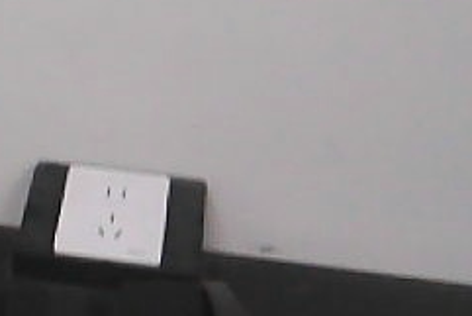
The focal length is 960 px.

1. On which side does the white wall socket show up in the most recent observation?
Left
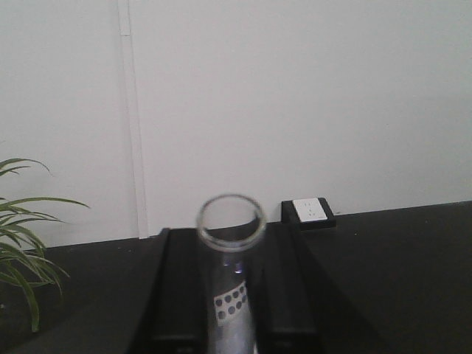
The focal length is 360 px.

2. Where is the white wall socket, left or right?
Right
